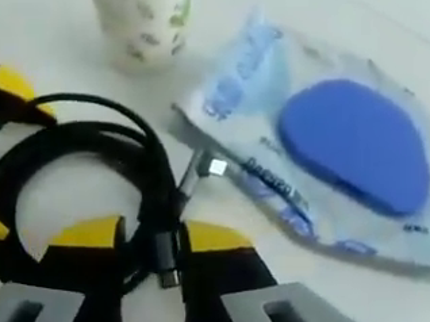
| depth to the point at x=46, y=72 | 17.7 cm |
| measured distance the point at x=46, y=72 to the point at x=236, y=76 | 13.8 cm |
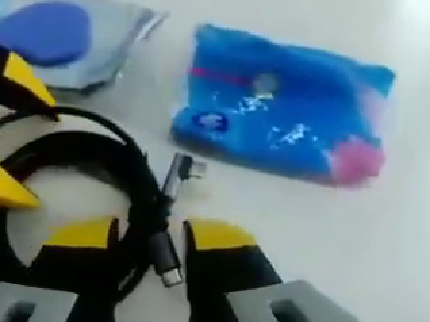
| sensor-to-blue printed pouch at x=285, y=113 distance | 16.6 cm |
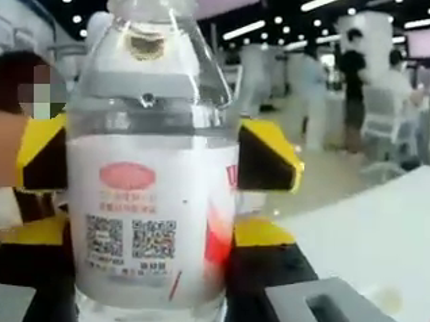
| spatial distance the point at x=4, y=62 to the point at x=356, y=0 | 548.4 cm |
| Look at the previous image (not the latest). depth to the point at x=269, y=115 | 16.6 cm |
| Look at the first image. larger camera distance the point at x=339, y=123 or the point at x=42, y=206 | the point at x=339, y=123 |
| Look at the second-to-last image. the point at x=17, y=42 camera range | 17.8 cm |
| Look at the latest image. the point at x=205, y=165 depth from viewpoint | 7.1 cm |
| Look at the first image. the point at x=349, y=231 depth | 13.5 cm |
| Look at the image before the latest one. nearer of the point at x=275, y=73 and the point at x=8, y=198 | the point at x=8, y=198 |
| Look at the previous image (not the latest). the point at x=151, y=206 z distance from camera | 13.0 cm |
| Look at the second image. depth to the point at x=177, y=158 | 14.1 cm |
